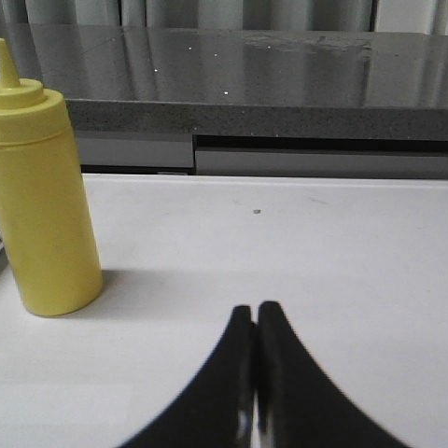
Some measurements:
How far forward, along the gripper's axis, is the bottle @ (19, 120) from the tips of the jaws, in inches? 7.4 in
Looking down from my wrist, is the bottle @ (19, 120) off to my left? Yep
